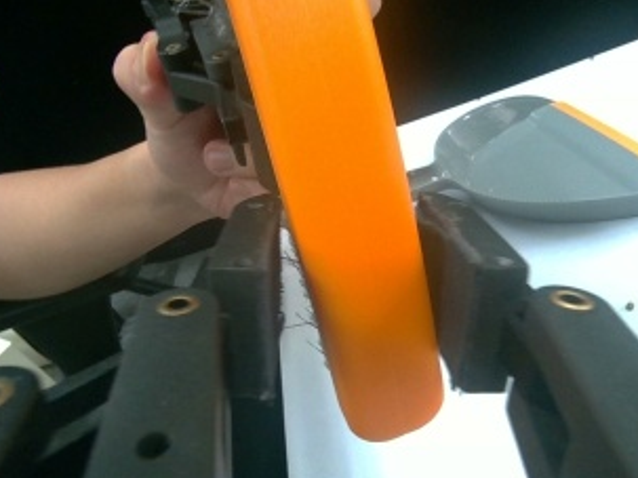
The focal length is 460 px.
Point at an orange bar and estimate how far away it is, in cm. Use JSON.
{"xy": [302, 22], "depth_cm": 7.4}
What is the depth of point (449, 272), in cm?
8.6
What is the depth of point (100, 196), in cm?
33.7
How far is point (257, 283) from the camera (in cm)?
7.5
